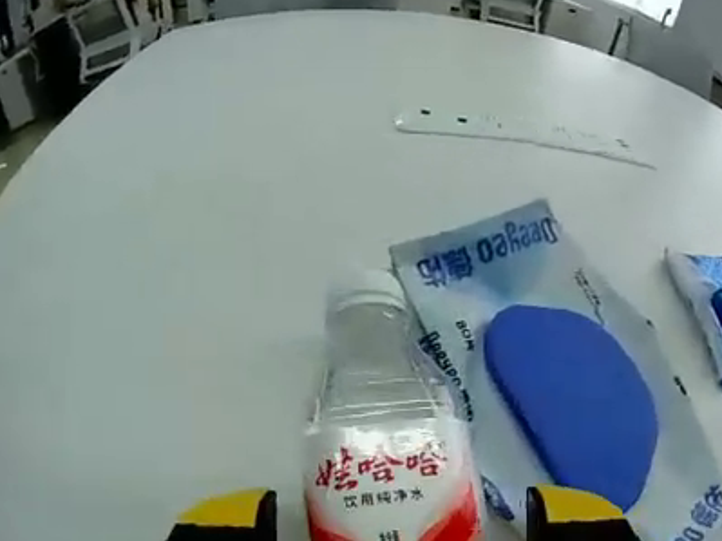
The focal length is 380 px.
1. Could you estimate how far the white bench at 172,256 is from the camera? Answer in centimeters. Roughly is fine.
Close to 21 centimeters.
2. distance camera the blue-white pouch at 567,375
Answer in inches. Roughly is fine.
Around 6 inches.
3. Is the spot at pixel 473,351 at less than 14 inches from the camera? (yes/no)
Yes.
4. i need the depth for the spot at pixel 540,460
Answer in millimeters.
128 millimeters from the camera.
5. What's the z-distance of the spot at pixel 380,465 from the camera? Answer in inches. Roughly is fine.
About 3 inches.
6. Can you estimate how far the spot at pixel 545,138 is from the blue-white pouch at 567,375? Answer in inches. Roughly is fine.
About 10 inches apart.
